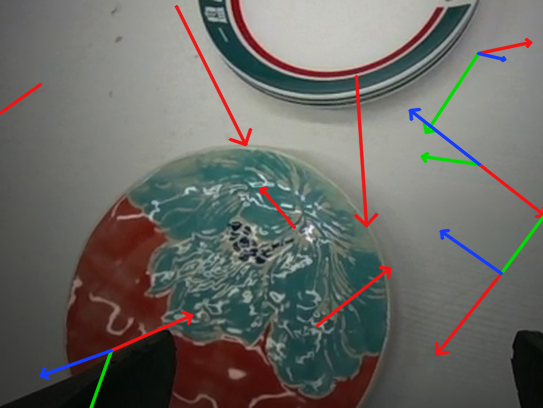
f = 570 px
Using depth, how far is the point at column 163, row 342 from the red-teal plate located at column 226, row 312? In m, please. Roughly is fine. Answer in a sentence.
The segment joining the point at column 163, row 342 and the red-teal plate located at column 226, row 312 has a length of 0.23 m.
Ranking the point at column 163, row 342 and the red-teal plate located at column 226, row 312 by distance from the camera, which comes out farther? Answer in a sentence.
Between the point at column 163, row 342 and the red-teal plate located at column 226, row 312, the more distant from the lens is the red-teal plate located at column 226, row 312.
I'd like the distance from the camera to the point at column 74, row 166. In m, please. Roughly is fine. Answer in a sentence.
The point at column 74, row 166 sits 0.45 m from the camera.
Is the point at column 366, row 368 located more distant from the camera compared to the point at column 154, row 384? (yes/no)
yes
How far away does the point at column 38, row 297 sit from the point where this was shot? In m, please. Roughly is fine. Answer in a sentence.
Relative to the camera, the point at column 38, row 297 sits at a depth of 0.43 m.
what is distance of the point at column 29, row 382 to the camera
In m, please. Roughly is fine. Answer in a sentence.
The range from the camera to the point at column 29, row 382 is 0.41 m.
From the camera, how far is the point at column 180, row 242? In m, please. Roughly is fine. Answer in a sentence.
In camera coordinates, the point at column 180, row 242 has a depth of 0.39 m.
